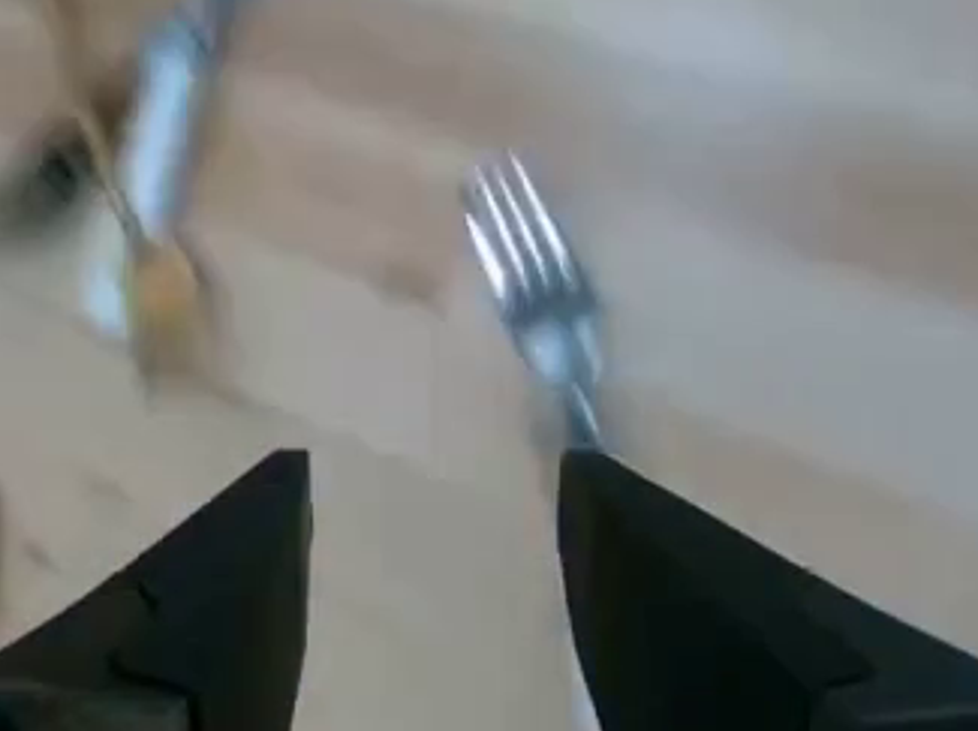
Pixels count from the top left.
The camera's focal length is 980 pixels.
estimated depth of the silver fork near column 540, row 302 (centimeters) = 26.0
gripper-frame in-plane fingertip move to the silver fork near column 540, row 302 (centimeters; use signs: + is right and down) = [+4.0, +2.9]
